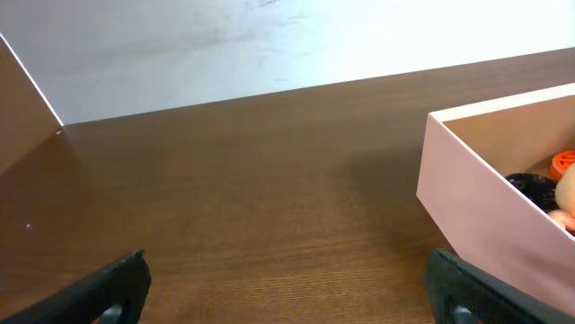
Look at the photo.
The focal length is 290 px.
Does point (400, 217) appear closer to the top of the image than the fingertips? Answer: Yes.
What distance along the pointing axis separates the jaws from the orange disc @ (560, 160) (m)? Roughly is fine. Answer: Approx. 0.20 meters.
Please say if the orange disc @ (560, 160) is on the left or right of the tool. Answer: Right, as far as I can tell.
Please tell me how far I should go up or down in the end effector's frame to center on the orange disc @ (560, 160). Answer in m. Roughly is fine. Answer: Move the gripper 0.06 meters down.
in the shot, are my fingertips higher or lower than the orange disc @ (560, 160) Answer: In the shot, the fingertips appear lower than the orange disc @ (560, 160).
